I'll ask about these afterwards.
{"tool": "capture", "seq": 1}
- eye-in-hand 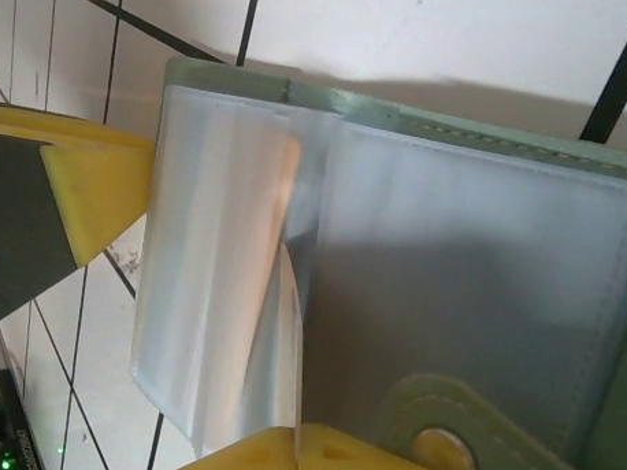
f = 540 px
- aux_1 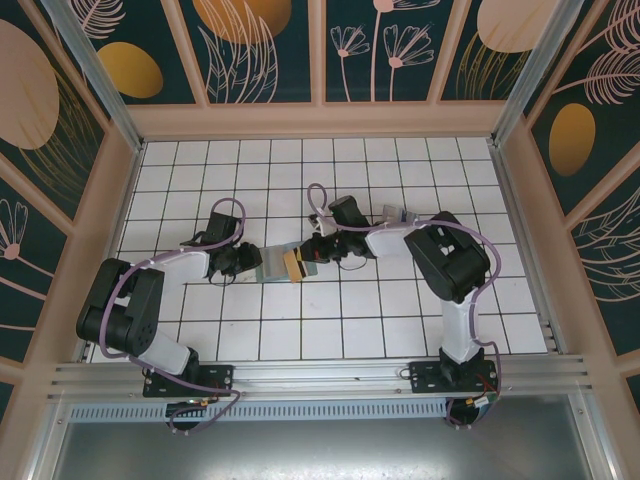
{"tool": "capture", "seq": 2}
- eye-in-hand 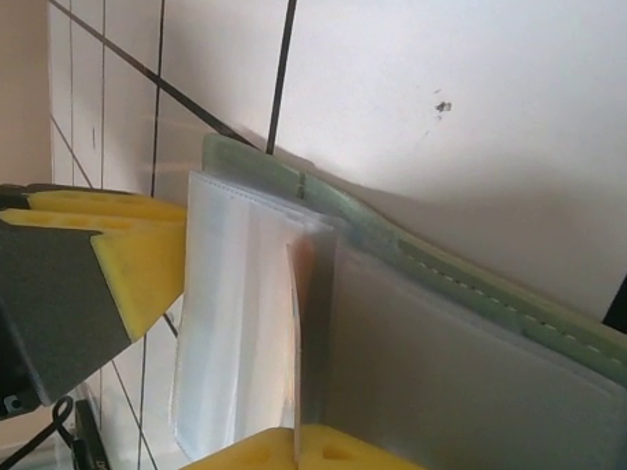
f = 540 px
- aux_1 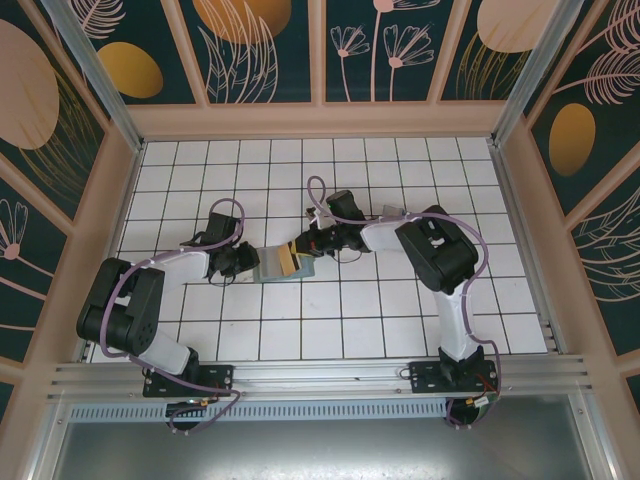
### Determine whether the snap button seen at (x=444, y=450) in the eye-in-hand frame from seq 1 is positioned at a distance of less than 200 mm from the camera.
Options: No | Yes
Yes

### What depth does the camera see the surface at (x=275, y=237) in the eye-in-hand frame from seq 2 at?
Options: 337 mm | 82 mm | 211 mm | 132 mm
132 mm

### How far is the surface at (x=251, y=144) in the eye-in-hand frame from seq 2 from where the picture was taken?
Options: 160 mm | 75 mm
160 mm

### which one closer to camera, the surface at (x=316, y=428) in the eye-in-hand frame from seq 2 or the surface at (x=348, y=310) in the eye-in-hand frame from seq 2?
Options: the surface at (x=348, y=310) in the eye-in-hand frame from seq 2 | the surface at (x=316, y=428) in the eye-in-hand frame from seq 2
the surface at (x=316, y=428) in the eye-in-hand frame from seq 2

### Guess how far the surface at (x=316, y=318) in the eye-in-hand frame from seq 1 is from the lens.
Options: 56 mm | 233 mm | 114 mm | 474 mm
114 mm

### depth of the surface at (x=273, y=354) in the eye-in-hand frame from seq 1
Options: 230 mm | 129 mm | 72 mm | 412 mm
129 mm

